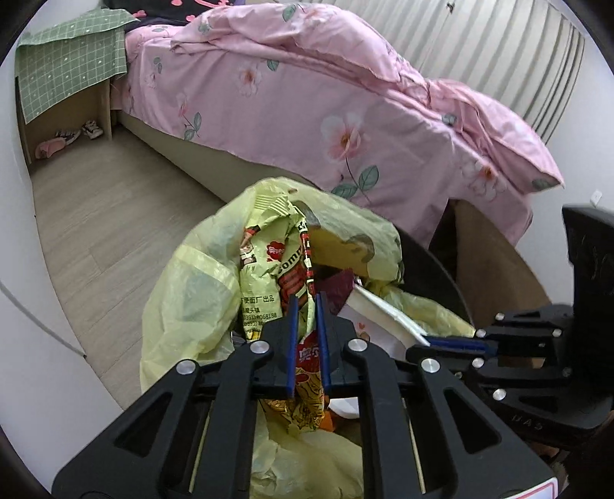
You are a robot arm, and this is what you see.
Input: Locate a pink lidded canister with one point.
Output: There isn't a pink lidded canister in this view.
Input: Find a pink flowered cover and give the pixel.
Output: column 344, row 108
Input: Work out how far point column 304, row 342 is from point column 484, row 136. [m] Reply in plain English.
Output: approx 0.508 m
Input: Of the two, the yellow bag located at column 191, row 284 and point column 240, row 123, which one is farther back? Reply in plain English.
Output: Point column 240, row 123 is further away.
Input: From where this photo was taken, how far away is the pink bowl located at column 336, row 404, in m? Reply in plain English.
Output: I can't find the pink bowl in this picture.
